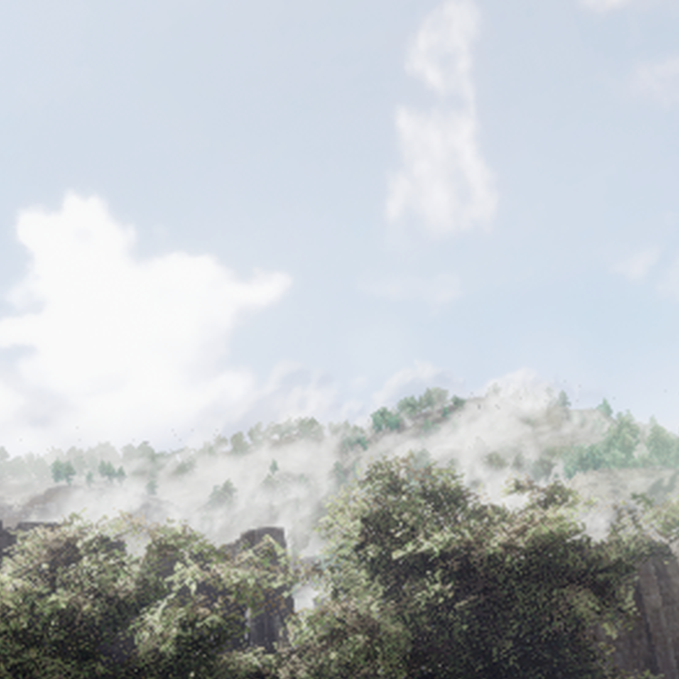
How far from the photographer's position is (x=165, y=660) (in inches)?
578

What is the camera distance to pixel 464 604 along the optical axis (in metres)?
19.3

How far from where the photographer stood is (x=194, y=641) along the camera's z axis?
50.3 feet

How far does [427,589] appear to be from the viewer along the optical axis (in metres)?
18.7

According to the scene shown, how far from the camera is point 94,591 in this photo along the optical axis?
16.3m

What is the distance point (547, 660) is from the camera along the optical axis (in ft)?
68.0

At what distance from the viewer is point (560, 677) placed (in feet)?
64.1

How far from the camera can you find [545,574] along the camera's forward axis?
59.6 feet
